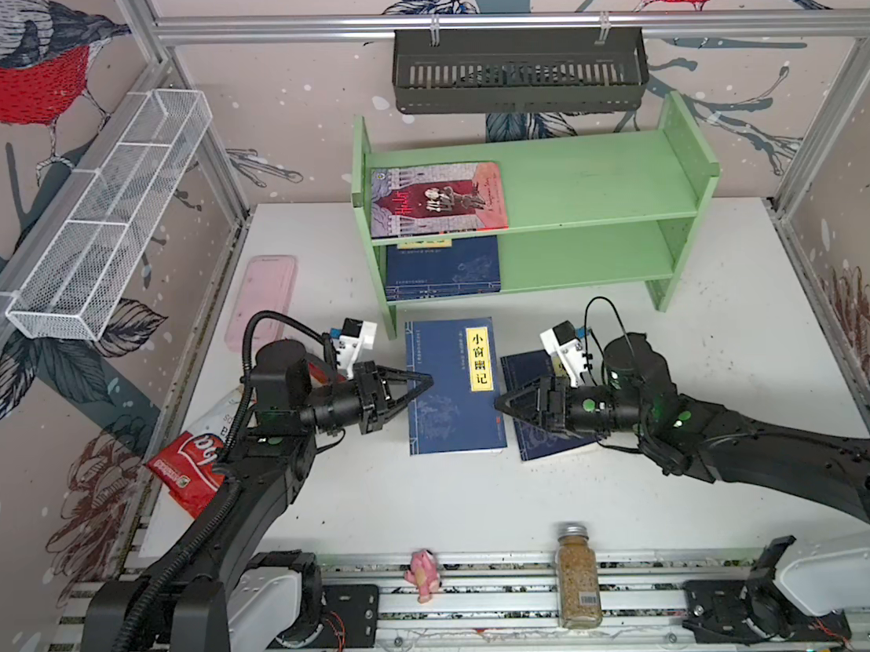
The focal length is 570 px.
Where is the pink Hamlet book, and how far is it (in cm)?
(409, 199), 84.2 cm
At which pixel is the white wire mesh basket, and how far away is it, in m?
(102, 227), 0.776 m
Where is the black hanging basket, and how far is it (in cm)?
(482, 70), 107.6 cm
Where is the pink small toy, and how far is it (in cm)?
(424, 573), 75.9 cm
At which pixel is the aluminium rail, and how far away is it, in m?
(488, 607), 0.764 m
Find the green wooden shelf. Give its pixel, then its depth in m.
(601, 207), 0.861 m
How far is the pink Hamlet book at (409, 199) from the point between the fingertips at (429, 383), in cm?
26.7
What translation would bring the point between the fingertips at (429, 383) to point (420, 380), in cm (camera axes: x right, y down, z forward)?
-1.2, -0.5, -1.0
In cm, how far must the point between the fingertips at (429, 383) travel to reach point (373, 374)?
8.8
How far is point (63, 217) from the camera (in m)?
0.719
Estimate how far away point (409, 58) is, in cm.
95.0
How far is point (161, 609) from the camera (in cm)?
41.3
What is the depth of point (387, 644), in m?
0.728
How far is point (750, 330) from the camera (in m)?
1.028
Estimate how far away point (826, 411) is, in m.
0.927
